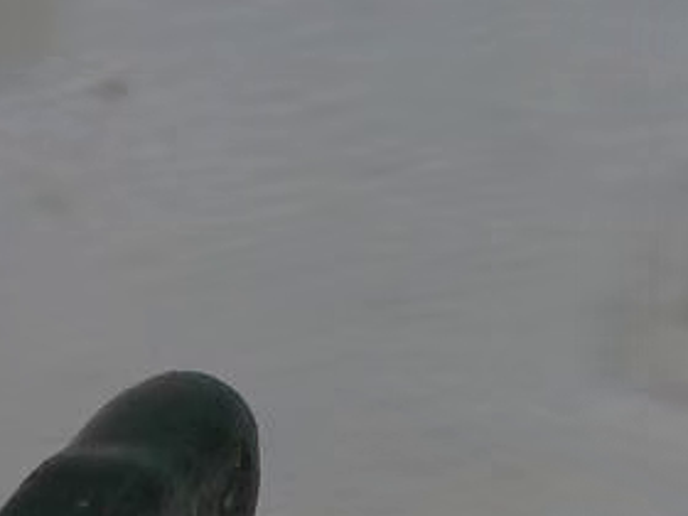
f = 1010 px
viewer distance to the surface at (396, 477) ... 9 inches
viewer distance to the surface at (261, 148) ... 8 inches
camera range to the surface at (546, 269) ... 8 inches
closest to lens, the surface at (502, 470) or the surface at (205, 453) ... the surface at (205, 453)
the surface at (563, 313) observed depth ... 8 inches
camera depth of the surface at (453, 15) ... 7 inches
